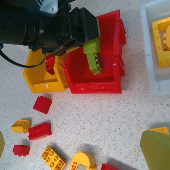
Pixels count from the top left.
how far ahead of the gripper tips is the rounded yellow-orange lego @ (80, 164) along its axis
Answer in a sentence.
The remaining forward travel before the fingers are even with the rounded yellow-orange lego @ (80, 164) is 10 centimeters.
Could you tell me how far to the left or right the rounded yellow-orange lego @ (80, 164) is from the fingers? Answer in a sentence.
For the fingers to line up with the rounded yellow-orange lego @ (80, 164), the hand should shift 2 centimeters right.
